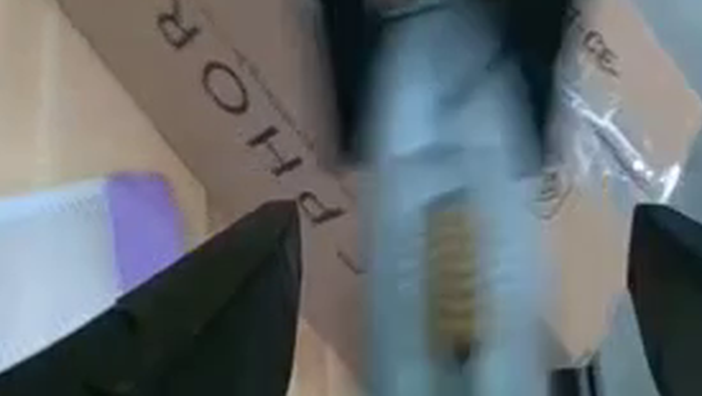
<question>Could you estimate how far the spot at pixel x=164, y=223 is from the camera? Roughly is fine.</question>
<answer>About 14 in.</answer>
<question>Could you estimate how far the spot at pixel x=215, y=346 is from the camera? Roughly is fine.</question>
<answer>About 3 in.</answer>
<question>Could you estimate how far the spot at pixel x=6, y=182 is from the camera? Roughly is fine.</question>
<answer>About 13 in.</answer>
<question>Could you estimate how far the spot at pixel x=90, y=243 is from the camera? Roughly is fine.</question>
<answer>About 13 in.</answer>
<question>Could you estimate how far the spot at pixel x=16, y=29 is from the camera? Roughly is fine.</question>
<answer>About 13 in.</answer>
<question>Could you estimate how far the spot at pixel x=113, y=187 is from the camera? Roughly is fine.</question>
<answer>About 14 in.</answer>
